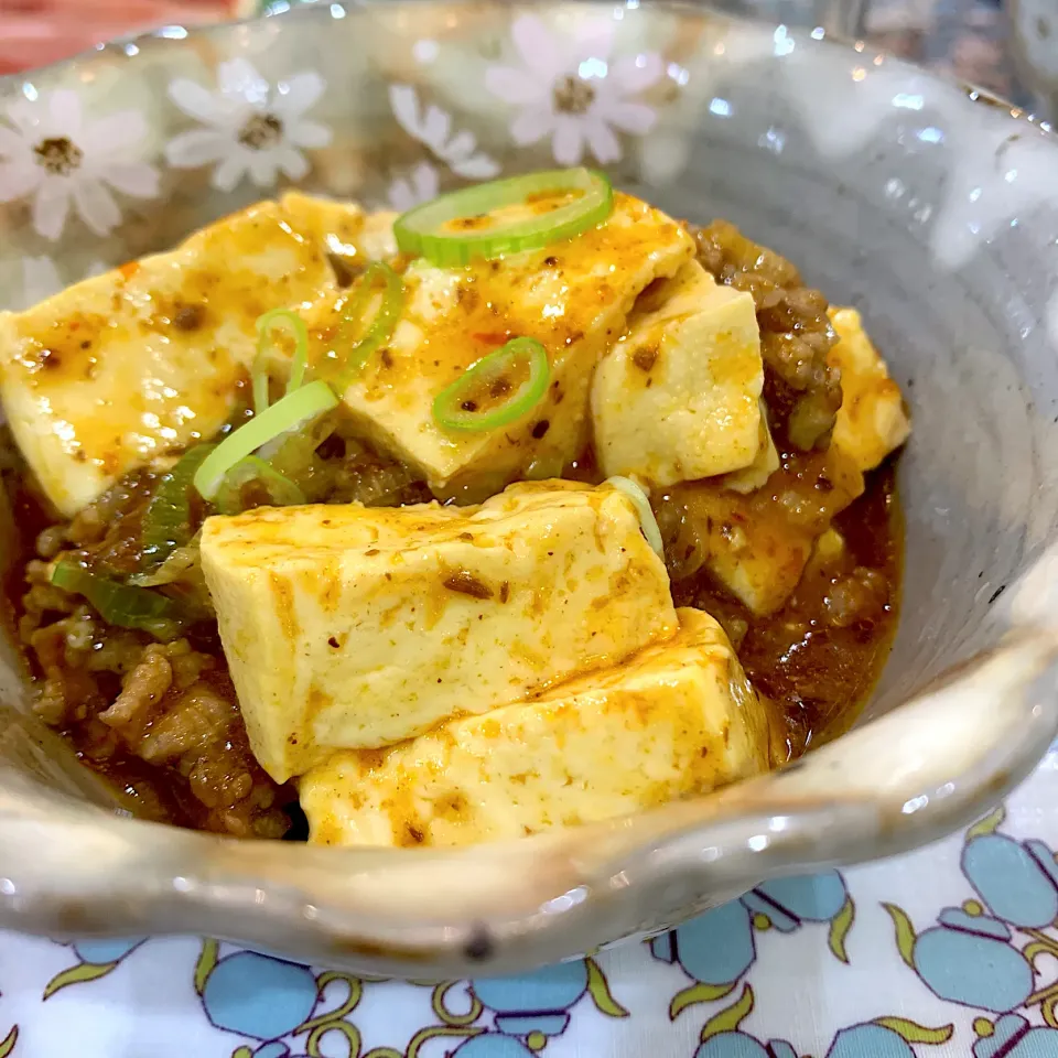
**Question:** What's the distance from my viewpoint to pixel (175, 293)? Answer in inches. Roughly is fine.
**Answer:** approx. 5 in

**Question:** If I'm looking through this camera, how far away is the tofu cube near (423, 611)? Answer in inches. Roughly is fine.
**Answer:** approx. 4 in

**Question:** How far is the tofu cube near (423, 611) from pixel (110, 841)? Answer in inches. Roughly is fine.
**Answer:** approx. 1 in

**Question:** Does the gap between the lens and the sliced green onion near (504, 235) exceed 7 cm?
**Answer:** yes

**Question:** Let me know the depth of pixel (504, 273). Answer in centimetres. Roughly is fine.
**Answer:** approx. 12 cm

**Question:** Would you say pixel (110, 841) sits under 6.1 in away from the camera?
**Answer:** yes

